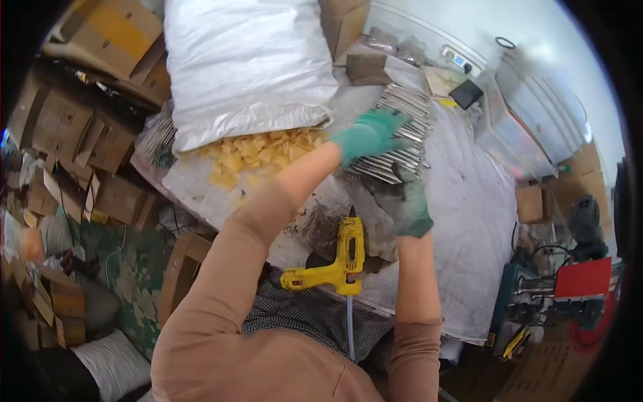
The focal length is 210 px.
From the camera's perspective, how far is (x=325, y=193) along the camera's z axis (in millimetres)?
466

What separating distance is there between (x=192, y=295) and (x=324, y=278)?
0.257 meters

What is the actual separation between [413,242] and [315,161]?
19.2 cm

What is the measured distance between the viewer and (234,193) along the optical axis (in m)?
0.453

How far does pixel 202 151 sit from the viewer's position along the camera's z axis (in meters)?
0.465

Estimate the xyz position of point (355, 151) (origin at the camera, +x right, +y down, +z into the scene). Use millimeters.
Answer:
(63, -89, 306)

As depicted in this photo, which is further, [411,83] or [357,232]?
[411,83]

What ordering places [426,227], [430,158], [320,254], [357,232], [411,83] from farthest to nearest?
[411,83], [430,158], [320,254], [357,232], [426,227]

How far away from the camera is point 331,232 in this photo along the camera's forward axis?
40.1cm

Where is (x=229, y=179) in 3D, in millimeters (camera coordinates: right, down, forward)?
(-201, -69, 458)

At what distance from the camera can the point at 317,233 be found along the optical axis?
40.1 centimetres

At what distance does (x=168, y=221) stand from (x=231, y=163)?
569 mm

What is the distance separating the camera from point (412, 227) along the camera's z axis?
0.288m

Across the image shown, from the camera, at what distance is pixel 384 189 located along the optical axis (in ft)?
1.163

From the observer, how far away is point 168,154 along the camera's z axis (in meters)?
0.447

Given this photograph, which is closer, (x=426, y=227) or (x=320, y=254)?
(x=426, y=227)

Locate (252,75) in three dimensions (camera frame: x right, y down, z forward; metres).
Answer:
(-0.132, -0.283, 0.360)

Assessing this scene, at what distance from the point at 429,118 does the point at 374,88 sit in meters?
0.193

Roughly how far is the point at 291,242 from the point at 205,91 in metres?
0.396

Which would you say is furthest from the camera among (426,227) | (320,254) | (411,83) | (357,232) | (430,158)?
(411,83)

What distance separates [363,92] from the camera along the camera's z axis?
1.743 feet

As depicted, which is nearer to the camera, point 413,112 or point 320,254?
point 320,254

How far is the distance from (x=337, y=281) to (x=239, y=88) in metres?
0.455
